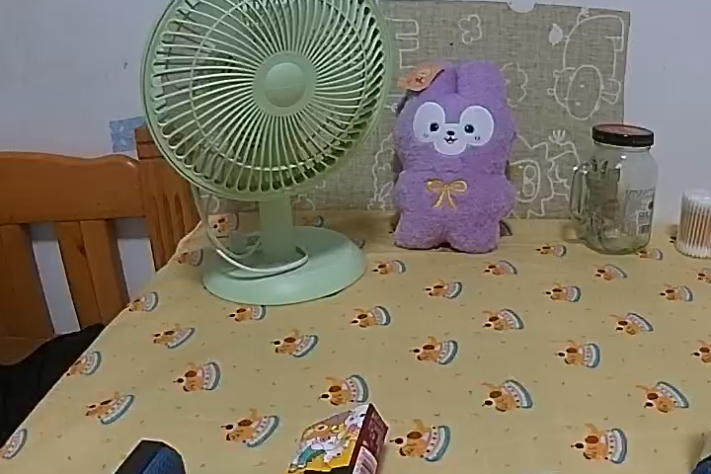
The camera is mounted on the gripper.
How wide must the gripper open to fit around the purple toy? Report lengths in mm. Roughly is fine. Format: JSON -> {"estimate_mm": 126}
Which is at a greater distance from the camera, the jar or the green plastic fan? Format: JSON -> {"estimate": "jar"}
